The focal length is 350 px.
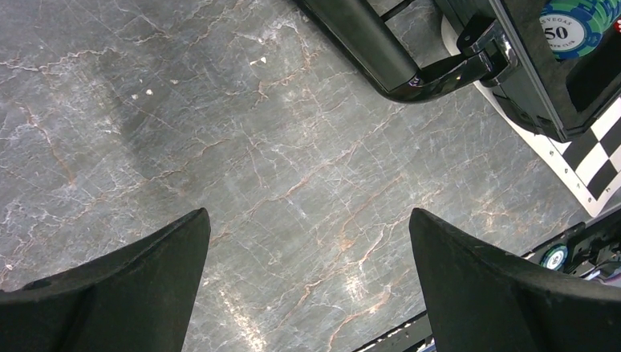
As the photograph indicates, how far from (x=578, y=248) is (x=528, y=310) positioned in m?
0.435

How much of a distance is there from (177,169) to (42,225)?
75mm

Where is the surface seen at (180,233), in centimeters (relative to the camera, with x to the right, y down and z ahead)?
(-4.3, 1.9, 11.5)

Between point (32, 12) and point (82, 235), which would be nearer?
point (32, 12)

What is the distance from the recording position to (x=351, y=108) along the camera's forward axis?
221 millimetres

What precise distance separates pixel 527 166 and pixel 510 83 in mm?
135

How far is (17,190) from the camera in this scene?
0.172 meters

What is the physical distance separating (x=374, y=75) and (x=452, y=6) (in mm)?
57

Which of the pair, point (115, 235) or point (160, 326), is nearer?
point (160, 326)

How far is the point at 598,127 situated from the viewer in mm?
327

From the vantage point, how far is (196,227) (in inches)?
5.21

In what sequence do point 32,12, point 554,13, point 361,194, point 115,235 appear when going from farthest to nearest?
point 361,194 → point 115,235 → point 554,13 → point 32,12

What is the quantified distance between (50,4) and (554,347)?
0.667ft

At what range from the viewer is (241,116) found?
0.647 ft

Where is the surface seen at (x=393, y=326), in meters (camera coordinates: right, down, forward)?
(0.083, 0.150, 0.347)

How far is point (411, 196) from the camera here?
0.275m

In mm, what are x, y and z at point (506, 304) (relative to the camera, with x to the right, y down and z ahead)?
(43, 28, 75)

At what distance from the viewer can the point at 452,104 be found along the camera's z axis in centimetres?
24.9

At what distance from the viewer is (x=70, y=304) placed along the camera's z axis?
0.063 m

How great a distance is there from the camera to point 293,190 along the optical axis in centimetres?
23.2

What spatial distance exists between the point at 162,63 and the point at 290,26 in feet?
0.225

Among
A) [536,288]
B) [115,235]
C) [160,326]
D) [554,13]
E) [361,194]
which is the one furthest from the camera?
[361,194]

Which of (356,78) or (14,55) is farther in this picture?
(356,78)
